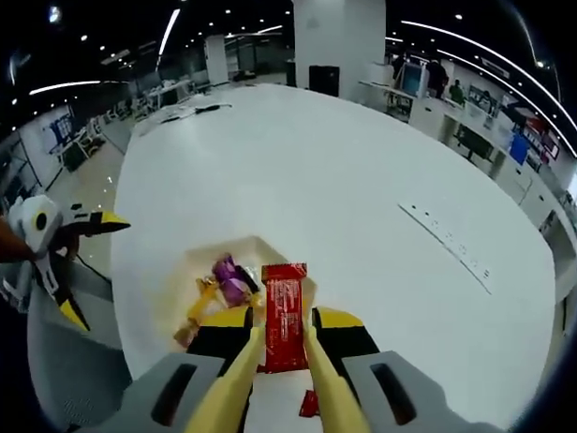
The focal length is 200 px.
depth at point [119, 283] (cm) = 24.9
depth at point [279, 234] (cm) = 32.8
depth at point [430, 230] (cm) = 32.4
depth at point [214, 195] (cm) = 40.2
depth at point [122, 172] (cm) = 52.3
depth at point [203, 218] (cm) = 35.6
